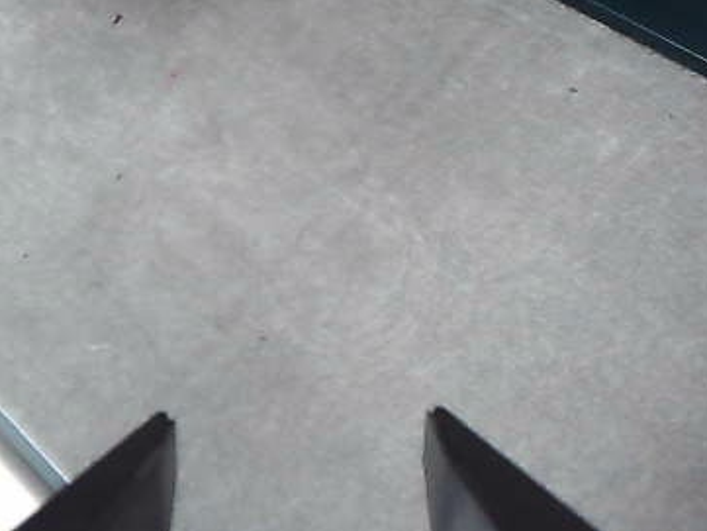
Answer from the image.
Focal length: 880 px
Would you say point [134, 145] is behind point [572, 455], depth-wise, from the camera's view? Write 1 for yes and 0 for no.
1
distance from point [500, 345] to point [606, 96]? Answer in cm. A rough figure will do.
10 centimetres
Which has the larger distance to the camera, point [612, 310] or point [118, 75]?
point [118, 75]
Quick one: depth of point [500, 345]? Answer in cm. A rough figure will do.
30 centimetres
